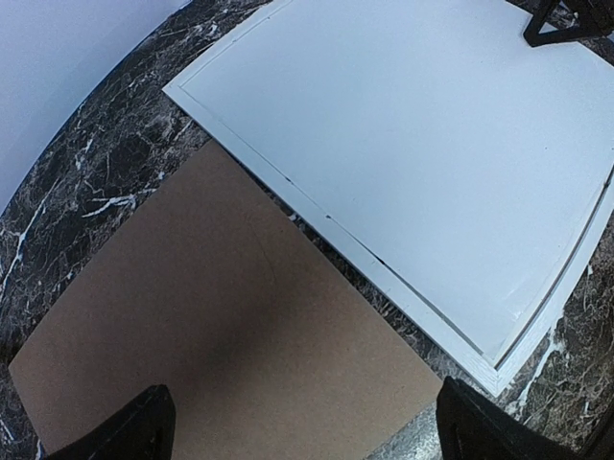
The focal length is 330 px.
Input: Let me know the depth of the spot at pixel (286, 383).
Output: 9.2 in
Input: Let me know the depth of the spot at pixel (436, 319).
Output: 8.8 in
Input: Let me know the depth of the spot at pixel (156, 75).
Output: 14.0 in
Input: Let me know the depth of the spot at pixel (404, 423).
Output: 8.3 in
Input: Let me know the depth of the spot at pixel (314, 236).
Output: 10.4 in
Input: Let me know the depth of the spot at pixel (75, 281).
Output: 11.6 in
